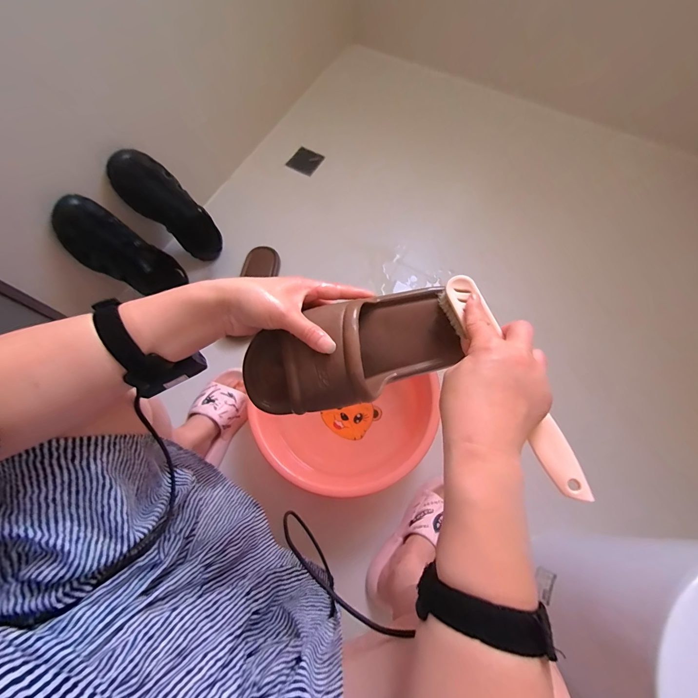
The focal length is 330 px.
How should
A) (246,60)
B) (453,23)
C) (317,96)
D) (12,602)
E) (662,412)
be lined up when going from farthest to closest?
(453,23) → (317,96) → (246,60) → (662,412) → (12,602)

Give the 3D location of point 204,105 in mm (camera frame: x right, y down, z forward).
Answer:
(-482, -816, 1116)

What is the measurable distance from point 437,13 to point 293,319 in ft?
5.383

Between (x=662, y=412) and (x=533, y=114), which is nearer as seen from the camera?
(x=662, y=412)

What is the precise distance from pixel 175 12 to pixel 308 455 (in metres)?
1.098

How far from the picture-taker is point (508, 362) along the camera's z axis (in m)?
0.262

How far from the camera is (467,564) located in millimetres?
208

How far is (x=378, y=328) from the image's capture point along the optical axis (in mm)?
378

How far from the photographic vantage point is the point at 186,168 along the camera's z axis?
1.316 meters

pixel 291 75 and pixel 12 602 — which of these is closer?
pixel 12 602

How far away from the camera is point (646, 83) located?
4.680ft

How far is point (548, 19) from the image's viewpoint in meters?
1.304

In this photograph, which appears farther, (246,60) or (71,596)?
(246,60)

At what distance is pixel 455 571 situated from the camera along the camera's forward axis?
0.692ft

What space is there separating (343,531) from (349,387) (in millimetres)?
516

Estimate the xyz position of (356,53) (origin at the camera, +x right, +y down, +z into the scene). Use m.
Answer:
(0.027, -1.071, 1.211)

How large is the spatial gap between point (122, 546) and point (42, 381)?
190 millimetres

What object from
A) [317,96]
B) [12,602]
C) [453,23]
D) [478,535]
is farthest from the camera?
[453,23]

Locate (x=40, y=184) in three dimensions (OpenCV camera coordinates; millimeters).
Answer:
(-574, -305, 620)

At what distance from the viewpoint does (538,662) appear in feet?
0.616

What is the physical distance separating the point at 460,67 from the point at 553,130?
0.549 meters

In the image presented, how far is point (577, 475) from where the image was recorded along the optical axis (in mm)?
267

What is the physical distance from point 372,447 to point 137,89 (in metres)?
1.184
